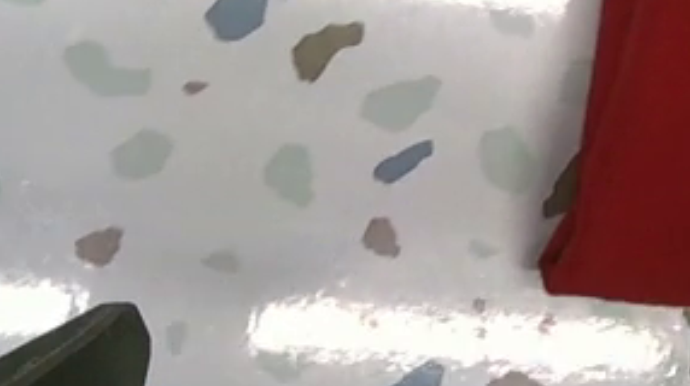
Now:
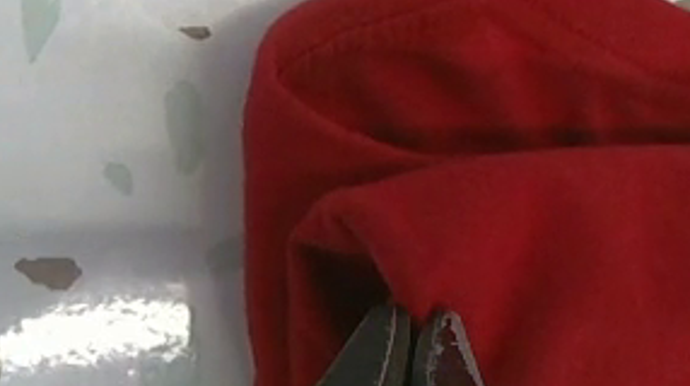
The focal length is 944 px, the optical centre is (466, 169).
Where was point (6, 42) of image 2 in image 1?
out of view
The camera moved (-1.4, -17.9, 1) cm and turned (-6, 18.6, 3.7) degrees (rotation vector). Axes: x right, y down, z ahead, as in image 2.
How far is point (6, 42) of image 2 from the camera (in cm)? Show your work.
Match in image 1: out of view, so can't triangulate
Depth ≈ 16.0 cm
